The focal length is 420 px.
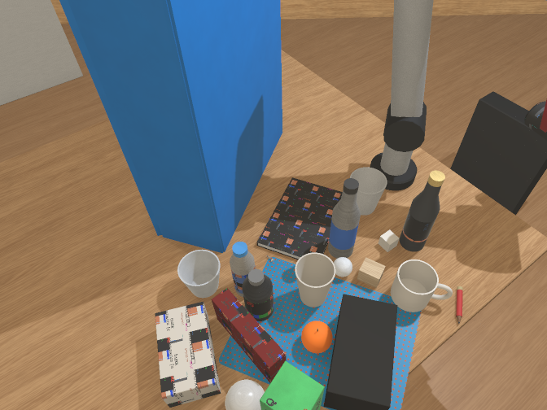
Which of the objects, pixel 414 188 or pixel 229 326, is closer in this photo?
pixel 229 326

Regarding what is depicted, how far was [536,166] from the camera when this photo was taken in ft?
5.567

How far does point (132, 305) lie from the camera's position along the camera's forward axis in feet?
3.048

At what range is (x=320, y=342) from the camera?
80.8cm

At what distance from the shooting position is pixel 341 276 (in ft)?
3.072

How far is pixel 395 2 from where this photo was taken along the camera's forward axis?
2.622 ft

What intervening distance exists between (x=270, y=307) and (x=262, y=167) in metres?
0.427

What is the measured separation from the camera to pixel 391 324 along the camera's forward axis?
781 mm

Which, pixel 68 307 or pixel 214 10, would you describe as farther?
pixel 68 307

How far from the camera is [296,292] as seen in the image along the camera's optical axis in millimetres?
935

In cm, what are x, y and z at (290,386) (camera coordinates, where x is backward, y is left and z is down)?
(-62.3, -2.5, 27.1)

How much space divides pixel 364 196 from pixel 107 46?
2.061ft

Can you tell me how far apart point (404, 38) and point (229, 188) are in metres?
0.477

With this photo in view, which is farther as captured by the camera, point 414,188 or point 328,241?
point 414,188

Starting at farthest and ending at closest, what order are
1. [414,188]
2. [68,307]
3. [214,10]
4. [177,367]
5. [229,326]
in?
1. [414,188]
2. [68,307]
3. [229,326]
4. [177,367]
5. [214,10]

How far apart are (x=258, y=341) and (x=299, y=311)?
0.530 feet

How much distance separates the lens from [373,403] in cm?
69.5

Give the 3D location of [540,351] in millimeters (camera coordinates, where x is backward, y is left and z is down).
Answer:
(-1605, -1039, 568)

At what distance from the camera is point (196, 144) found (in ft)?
2.435

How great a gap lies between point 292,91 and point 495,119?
0.935 meters

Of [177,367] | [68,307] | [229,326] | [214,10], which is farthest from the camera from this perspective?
[68,307]

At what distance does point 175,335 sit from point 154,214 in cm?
29.5

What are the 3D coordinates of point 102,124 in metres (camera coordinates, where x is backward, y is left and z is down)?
(-1.332, 0.538, -0.252)
